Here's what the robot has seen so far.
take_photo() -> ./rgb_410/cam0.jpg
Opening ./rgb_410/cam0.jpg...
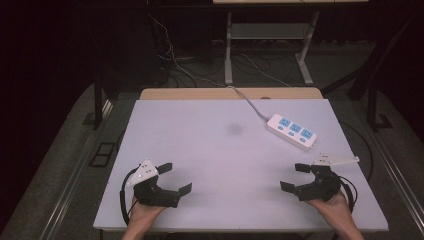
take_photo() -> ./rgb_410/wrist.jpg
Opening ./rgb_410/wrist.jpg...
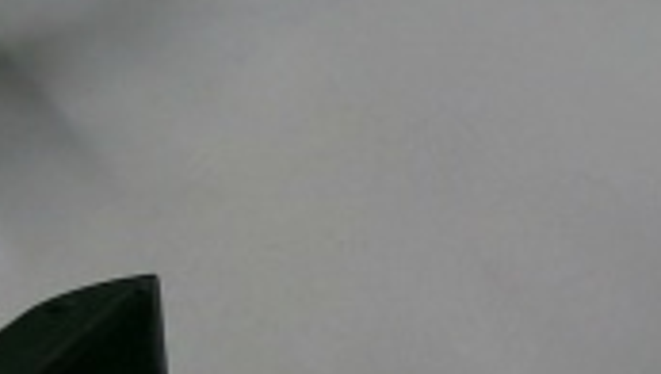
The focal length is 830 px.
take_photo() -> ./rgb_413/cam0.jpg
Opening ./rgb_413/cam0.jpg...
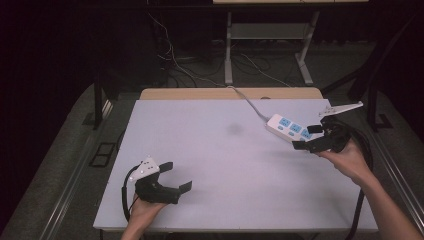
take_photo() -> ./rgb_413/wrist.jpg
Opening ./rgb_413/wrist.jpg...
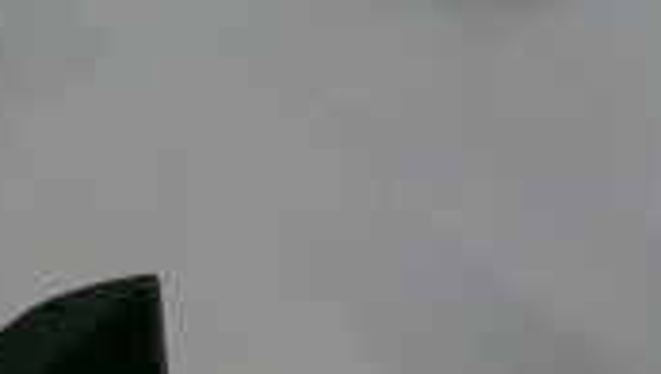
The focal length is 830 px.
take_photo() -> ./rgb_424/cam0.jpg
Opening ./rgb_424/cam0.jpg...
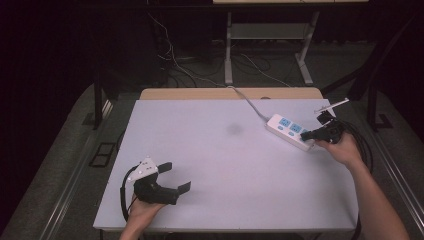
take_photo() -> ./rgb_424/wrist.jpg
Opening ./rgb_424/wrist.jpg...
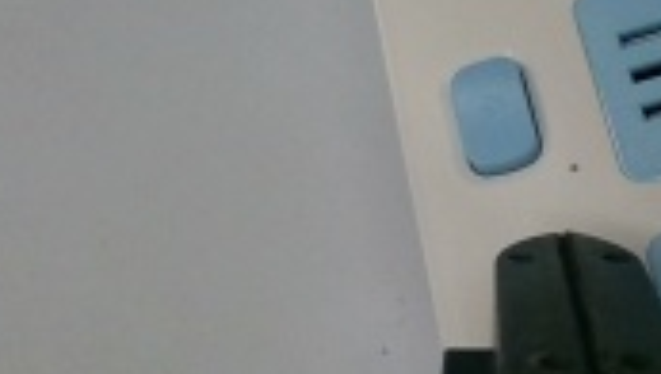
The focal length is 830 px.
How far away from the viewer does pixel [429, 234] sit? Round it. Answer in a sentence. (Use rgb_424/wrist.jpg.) Pixel [429, 234] appears at a camera distance of 5 in.
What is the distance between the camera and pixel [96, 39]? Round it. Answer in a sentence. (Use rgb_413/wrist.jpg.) From the lens, pixel [96, 39] is about 15 in away.
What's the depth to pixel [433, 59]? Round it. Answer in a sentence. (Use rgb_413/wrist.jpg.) The camera sees pixel [433, 59] at a depth of 12 in.
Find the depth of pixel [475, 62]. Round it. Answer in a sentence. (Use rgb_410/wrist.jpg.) The picture puts pixel [475, 62] at a depth of 11 in.
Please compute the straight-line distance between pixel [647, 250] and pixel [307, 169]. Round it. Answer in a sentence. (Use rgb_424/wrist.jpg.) The estimated distance from pixel [307, 169] to pixel [647, 250] is 3 in.
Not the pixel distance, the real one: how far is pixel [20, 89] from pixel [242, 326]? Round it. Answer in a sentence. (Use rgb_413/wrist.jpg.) The vector from pixel [20, 89] to pixel [242, 326] has a length of 6 in.
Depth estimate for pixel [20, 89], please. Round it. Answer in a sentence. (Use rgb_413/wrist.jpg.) The distance from the camera to pixel [20, 89] is 15 in.
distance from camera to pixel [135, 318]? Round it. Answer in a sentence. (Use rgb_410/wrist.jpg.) The z-distance from the camera to pixel [135, 318] is 4 in.
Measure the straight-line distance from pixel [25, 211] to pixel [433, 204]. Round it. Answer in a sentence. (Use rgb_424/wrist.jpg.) The segment joining pixel [25, 211] and pixel [433, 204] has a length of 4 in.
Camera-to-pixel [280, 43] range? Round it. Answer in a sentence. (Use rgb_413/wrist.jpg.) Relative to the camera, pixel [280, 43] sits at a depth of 13 in.
